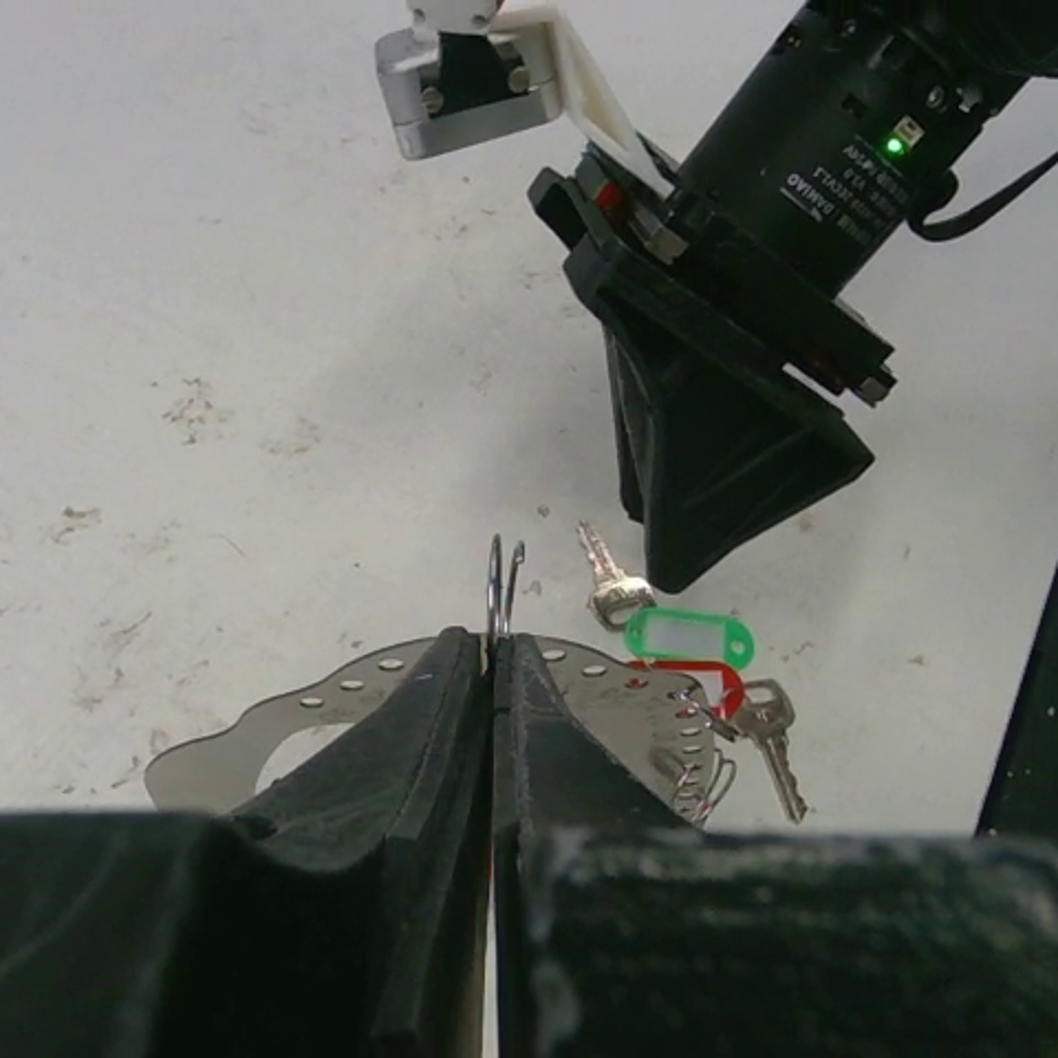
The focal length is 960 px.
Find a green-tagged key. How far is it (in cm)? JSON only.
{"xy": [668, 633], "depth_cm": 36.5}
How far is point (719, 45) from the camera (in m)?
0.599
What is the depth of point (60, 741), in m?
0.329
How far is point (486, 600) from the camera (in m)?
0.381
